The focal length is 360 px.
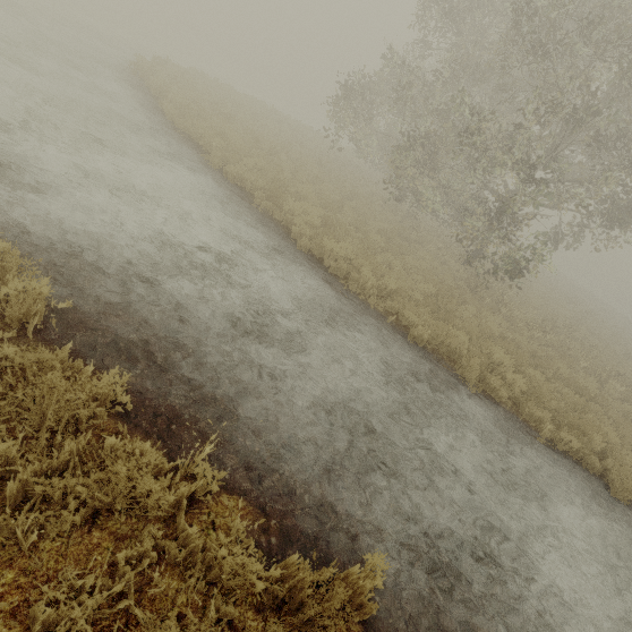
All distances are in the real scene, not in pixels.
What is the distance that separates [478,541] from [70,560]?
473 centimetres

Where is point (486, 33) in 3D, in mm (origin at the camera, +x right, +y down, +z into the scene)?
(6487, -10736, 13880)

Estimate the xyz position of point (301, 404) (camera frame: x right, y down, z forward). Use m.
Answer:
(-0.20, 1.29, 5.22)

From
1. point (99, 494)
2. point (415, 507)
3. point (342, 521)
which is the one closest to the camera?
point (99, 494)

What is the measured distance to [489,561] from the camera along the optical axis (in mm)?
4662

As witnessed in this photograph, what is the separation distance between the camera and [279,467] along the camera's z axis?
4196mm

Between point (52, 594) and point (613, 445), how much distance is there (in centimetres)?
1090

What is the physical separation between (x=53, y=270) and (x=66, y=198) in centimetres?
228

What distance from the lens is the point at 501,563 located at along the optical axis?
473 cm

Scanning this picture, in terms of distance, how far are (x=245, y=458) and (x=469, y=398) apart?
5.66 meters

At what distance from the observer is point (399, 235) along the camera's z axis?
15960mm

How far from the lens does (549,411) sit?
897 cm

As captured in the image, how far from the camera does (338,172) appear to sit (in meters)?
20.4

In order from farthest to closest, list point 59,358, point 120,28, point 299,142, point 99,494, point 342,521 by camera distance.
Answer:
1. point 120,28
2. point 299,142
3. point 342,521
4. point 59,358
5. point 99,494

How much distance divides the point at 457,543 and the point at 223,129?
47.7 feet

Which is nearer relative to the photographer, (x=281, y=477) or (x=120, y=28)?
(x=281, y=477)

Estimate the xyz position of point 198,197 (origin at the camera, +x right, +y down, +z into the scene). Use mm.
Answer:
(-2985, -3018, 9329)

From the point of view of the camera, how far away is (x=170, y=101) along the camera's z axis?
14229 mm

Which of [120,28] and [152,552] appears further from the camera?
[120,28]

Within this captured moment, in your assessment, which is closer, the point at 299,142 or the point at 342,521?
the point at 342,521

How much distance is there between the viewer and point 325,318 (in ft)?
24.8

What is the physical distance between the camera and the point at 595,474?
7.94 m
